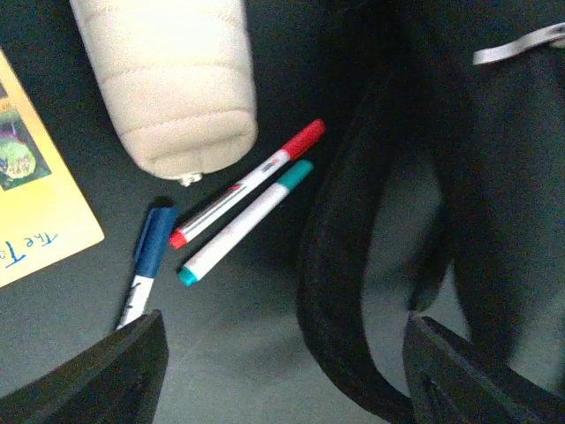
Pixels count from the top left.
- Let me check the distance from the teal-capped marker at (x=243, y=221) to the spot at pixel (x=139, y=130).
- 9.0cm
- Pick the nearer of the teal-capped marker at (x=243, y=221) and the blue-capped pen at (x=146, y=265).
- the blue-capped pen
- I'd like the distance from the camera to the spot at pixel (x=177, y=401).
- 21.1cm
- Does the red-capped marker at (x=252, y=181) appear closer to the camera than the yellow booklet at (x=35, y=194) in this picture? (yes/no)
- no
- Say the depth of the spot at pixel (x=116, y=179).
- 18.9cm
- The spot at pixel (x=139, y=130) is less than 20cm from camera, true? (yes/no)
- yes
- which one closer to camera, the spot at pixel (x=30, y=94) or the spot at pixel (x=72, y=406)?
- the spot at pixel (x=72, y=406)
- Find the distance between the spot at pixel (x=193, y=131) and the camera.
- 17.1cm
